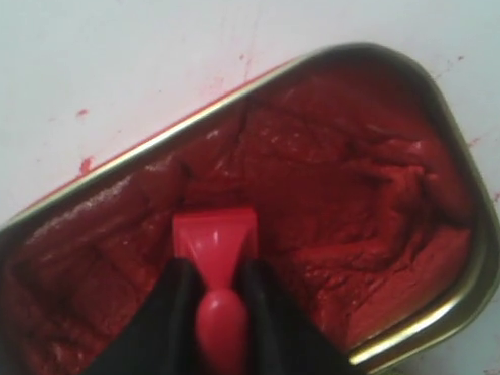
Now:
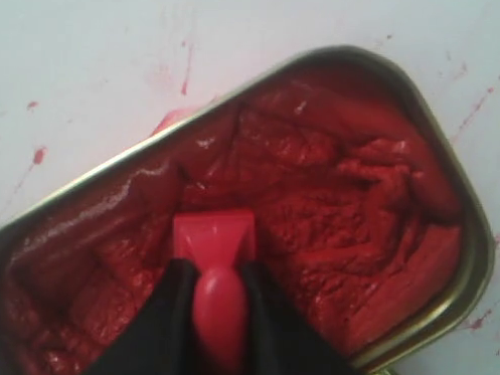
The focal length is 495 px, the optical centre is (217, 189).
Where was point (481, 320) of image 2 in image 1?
out of view
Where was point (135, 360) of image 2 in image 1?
on the gripper
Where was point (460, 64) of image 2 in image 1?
out of view
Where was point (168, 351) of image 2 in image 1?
on the gripper
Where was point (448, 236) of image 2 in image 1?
moved
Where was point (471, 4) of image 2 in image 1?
out of view
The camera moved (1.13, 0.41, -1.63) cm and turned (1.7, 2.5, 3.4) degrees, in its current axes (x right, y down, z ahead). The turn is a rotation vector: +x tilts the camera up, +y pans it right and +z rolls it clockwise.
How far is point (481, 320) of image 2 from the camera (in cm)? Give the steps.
Match in image 1: out of view, so can't triangulate
Depth by eye: about 16.4 cm
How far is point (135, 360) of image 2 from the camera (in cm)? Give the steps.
Match in image 1: it moves with the camera, so can't triangulate
Depth by eye: about 7.8 cm
